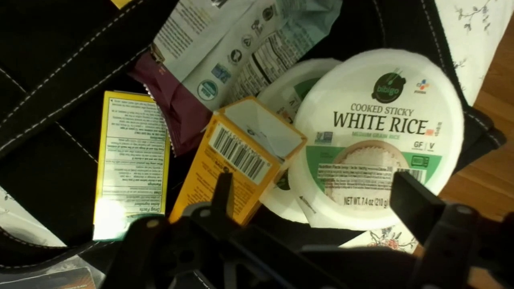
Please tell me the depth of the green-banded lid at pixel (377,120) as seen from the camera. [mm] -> 214
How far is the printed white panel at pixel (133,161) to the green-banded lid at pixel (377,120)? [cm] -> 17.8
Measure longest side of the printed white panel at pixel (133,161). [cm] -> 8.0
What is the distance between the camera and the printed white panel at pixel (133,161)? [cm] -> 21.0
